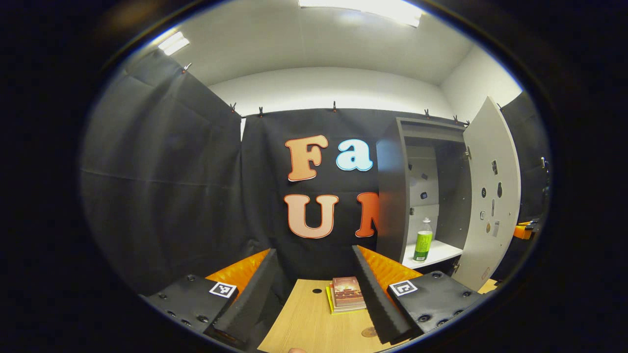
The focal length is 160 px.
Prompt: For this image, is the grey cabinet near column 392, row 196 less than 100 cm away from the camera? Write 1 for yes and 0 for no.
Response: 1

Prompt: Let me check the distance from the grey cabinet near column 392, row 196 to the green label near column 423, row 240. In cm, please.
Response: Estimated: 25.1 cm.

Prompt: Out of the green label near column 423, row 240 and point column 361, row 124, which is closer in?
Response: The green label near column 423, row 240 is the nearer one.

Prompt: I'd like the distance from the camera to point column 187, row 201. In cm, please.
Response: It's roughly 52.3 cm from the lens.

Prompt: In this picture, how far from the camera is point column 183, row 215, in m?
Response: It's about 0.477 m away.

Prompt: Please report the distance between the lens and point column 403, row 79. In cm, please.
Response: The camera is 154.4 cm from point column 403, row 79.

